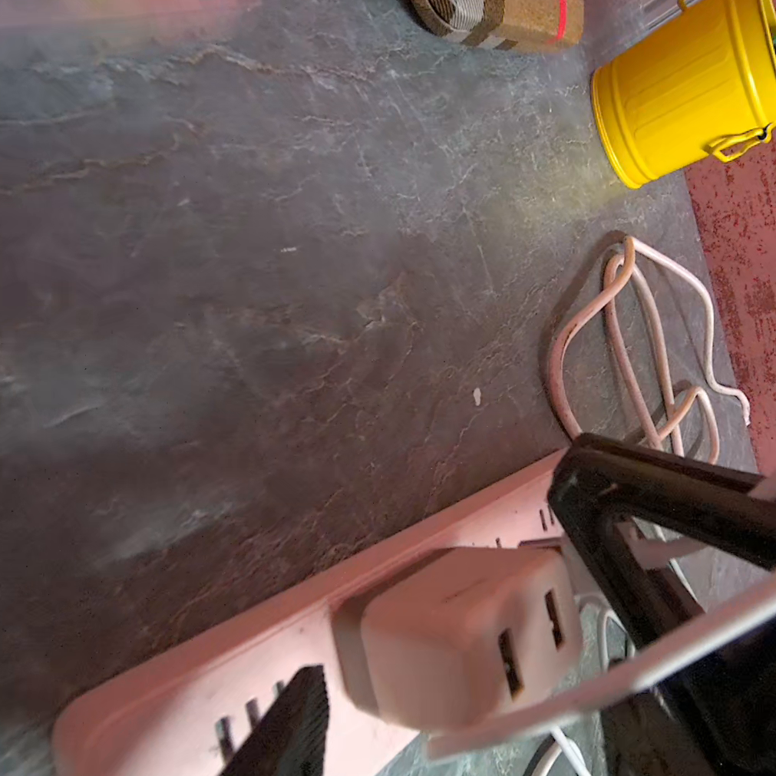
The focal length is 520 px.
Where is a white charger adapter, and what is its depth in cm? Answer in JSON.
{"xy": [466, 642], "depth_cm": 10.0}
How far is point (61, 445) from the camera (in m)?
0.115
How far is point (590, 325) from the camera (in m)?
0.327
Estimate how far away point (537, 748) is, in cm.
21.9
